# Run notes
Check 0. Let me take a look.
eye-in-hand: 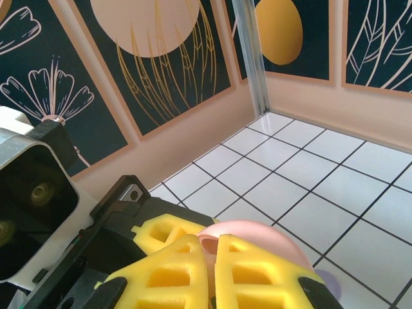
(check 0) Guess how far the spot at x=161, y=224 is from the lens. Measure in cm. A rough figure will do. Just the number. 13
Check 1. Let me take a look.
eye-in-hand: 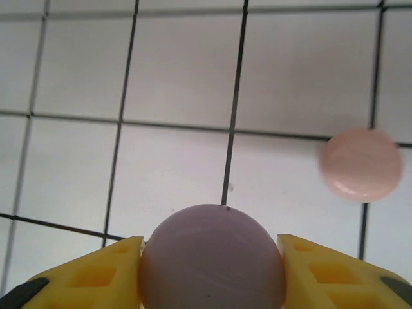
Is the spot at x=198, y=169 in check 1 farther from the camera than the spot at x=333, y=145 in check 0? no
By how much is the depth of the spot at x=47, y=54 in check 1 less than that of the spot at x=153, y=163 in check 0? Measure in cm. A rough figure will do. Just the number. 47
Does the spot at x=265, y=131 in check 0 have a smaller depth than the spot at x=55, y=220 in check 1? no
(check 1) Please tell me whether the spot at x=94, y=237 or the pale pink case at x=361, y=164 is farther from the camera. spot at x=94, y=237
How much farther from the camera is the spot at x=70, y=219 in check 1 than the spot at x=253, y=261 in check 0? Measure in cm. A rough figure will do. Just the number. 16
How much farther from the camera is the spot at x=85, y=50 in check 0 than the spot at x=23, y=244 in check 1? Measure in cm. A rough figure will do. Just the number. 30
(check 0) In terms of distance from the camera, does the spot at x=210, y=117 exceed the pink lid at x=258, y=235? yes
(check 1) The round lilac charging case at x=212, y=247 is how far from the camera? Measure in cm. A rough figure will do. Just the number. 8
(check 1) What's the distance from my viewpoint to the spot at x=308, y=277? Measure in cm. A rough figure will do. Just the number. 6
